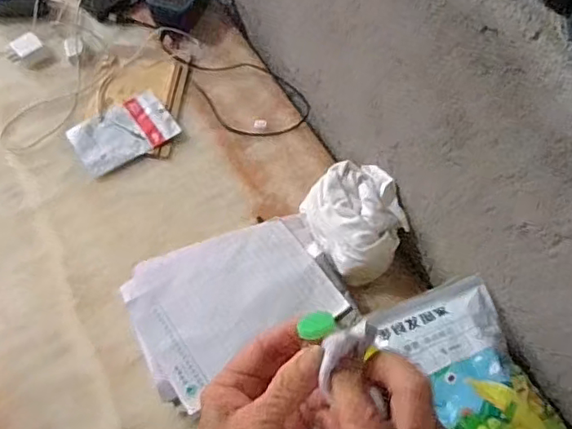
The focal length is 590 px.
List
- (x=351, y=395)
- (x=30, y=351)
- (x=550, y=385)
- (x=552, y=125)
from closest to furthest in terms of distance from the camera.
(x=351, y=395)
(x=552, y=125)
(x=550, y=385)
(x=30, y=351)

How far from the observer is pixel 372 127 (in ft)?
2.856

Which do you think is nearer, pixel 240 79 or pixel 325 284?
pixel 325 284

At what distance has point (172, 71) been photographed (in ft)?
3.548

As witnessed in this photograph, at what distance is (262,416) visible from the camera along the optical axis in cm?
31.8

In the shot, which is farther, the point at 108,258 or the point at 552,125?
the point at 108,258

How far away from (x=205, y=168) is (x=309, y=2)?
0.318m

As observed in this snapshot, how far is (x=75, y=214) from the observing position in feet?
3.111

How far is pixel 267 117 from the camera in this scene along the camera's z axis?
3.425 ft

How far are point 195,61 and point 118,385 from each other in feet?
1.945

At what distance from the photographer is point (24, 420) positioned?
0.800 meters

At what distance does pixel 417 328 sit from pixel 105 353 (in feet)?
1.426

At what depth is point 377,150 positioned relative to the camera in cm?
88.1

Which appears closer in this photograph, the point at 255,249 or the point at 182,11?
the point at 255,249

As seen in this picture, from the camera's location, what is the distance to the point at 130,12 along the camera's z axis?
3.762 ft

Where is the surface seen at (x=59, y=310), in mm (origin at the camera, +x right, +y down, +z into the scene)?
(-330, 140, 870)

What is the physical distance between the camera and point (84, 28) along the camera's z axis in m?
1.129

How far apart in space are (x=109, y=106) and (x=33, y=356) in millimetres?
445

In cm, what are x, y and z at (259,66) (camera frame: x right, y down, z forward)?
(-4.9, -27.7, 109.9)

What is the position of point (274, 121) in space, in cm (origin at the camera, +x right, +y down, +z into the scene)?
(-2.0, -16.5, 104.4)

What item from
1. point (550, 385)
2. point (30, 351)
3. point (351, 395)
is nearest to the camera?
point (351, 395)

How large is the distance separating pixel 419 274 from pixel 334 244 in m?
0.147

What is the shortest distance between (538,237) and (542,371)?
207mm
